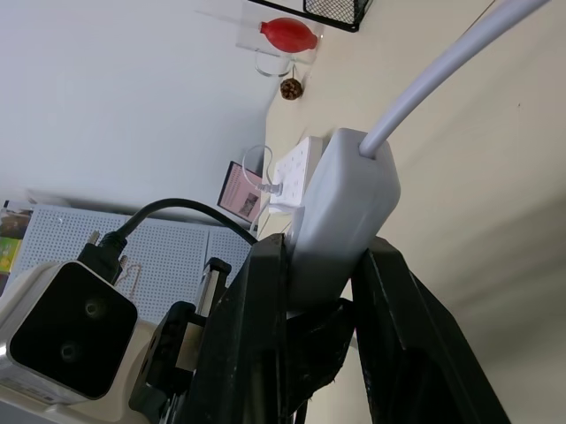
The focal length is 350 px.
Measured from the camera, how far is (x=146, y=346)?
0.156m

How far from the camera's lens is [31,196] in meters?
1.121

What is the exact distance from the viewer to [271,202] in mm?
553

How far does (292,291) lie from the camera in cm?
8.4

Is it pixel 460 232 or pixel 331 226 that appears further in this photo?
pixel 460 232

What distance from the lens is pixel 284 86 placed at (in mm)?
578

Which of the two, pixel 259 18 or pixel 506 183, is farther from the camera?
pixel 259 18

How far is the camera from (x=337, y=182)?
70 mm

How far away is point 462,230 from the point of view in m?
0.195

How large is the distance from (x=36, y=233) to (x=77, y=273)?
116.4 centimetres

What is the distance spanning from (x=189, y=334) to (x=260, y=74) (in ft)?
2.143

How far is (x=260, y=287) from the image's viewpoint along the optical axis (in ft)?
0.220

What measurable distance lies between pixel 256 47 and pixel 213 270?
45.5 cm

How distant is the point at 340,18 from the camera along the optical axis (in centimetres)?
40.0

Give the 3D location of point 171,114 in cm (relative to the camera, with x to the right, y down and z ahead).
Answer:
(-24.7, -22.5, 80.1)

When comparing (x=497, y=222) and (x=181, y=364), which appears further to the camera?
(x=497, y=222)

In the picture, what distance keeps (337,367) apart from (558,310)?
0.362 feet

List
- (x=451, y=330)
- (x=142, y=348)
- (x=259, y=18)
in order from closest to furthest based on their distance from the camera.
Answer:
1. (x=451, y=330)
2. (x=142, y=348)
3. (x=259, y=18)

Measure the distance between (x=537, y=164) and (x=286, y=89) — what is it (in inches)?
18.49

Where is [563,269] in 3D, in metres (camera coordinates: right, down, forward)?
(0.115, 0.024, 0.139)

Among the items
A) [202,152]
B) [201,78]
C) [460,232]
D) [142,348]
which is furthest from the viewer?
[202,152]

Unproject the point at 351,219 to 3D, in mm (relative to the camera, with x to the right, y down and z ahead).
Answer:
(15, 2, 73)
